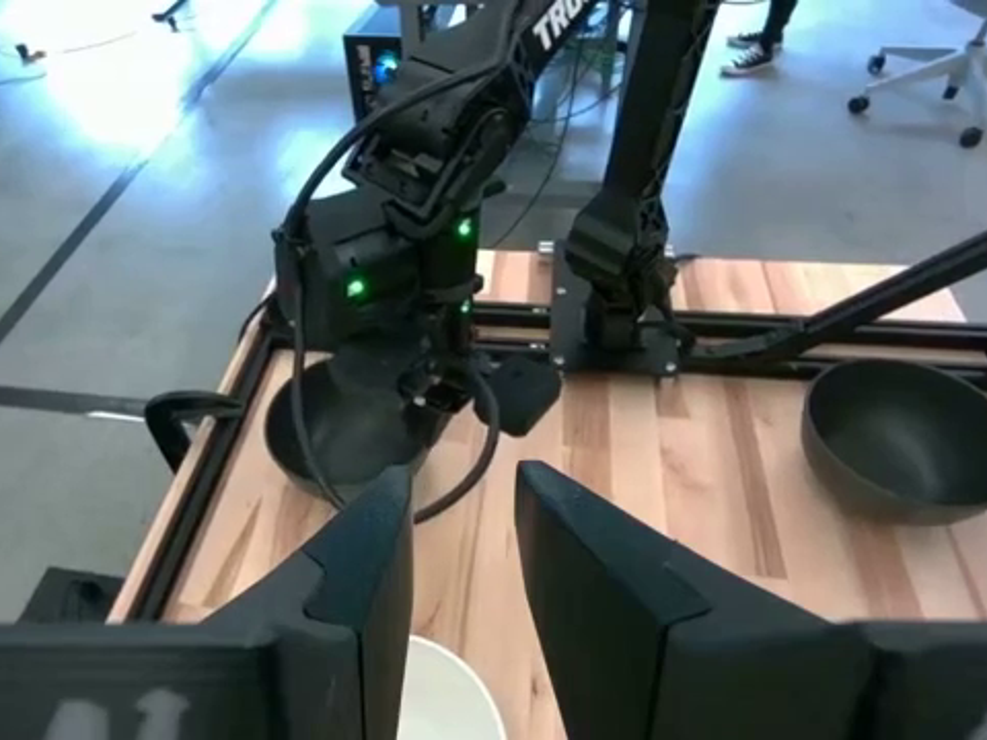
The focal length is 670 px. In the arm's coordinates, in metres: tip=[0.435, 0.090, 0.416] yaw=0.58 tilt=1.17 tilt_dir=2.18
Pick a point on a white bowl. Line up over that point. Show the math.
White bowl: pixel (445, 689)
Spot straight below the gripper: below the image
Offset right in the image ≈ -0.012 m
Offset up in the image ≈ 0.109 m
Image right, in the arm's axes = (cos(yaw), sin(yaw)) = (cos(0.58), sin(0.58)) = (0.836, 0.548)
Image up, in the arm's axes = (-sin(yaw), cos(yaw)) = (-0.548, 0.836)
Move = offset right × image right + offset up × image up = -0.012 × (0.836, 0.548) + 0.109 × (-0.548, 0.836) = (-0.070, 0.085) m
New position = tip + move = (0.435, 0.090) + (-0.070, 0.085) = (0.365, 0.175) m
Length of the move = √((-0.070)² + 0.085²) = 0.110 m
Lined up before the move (within 0.02 m)? 0.110 ≥ 0.02, so no
